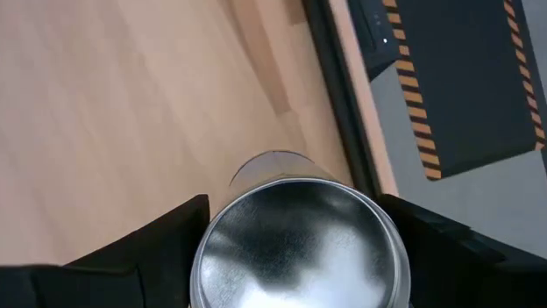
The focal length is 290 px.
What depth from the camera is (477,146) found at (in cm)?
97.8

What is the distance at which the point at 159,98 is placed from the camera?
231 mm

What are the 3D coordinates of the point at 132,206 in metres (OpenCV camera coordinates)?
(-0.116, 0.043, 0.231)

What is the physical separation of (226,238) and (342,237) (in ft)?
0.117

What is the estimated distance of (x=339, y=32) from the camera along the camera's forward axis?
0.255 metres

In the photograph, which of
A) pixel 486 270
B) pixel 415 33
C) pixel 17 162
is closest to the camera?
pixel 486 270

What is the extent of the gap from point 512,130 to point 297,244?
1238mm

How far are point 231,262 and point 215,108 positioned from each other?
16.6 cm

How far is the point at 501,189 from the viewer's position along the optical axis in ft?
3.343

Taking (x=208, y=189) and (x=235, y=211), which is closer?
(x=235, y=211)

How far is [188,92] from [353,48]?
0.498ft

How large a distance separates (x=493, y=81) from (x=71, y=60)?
1.211 metres

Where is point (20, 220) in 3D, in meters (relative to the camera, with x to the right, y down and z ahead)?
(-0.206, 0.054, 0.226)

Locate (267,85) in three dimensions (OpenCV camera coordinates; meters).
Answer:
(-0.005, -0.056, 0.234)

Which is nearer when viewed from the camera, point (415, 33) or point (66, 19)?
point (66, 19)

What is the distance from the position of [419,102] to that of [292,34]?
84.4cm

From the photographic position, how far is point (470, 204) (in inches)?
39.61

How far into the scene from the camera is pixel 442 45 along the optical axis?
0.963m

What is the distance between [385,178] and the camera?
0.870ft

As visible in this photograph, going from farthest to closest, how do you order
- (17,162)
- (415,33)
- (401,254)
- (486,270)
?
(415,33) → (17,162) → (401,254) → (486,270)

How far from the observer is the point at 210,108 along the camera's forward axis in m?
0.233

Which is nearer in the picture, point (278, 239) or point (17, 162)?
point (278, 239)

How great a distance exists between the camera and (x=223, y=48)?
0.233 m
